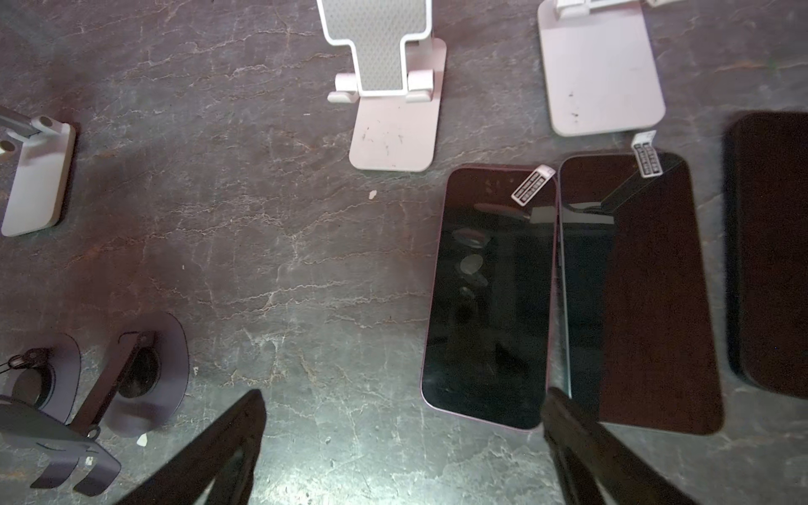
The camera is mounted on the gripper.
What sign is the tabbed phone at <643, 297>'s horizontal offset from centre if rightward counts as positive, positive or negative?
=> Positive.
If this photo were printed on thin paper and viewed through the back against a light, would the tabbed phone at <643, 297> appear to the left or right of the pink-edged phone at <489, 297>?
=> Left.
